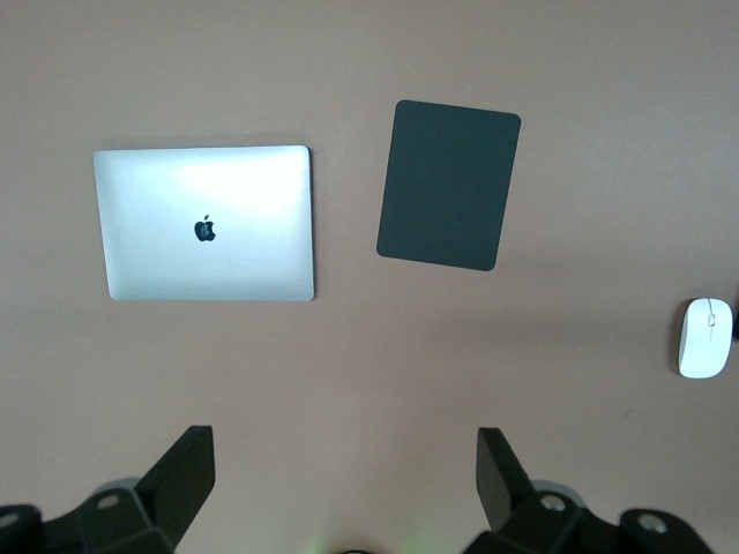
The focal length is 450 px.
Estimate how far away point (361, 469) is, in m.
0.68
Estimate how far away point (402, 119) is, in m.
0.59
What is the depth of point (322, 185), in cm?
61.1
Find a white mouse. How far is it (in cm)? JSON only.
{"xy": [709, 322], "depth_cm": 59.0}
